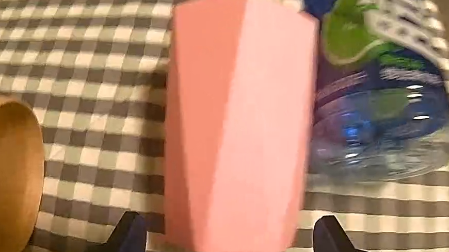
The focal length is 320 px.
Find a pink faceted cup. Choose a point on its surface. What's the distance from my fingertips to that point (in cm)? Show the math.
Where the fingertips would meet: at (233, 223), depth ~ 12.9 cm
Pink faceted cup: at (239, 120), depth ~ 10.7 cm
Forward = object depth - fingertip depth = 10.7 - 12.9 = -2.2 cm
Right of the fingertips ~ 0.2 cm
Down from the fingertips ~ -4.2 cm
Total distance = sqrt(forward**2 + right**2 + down**2) = sqrt((-2.2)**2 + 0.2**2 + (-4.2)**2) = 4.7 cm
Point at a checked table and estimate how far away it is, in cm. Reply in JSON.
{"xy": [107, 7], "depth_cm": 18.0}
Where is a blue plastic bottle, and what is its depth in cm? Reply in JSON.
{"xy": [381, 69], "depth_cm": 10.7}
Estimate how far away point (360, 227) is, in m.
0.151
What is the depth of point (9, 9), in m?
0.176
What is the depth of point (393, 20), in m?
0.114
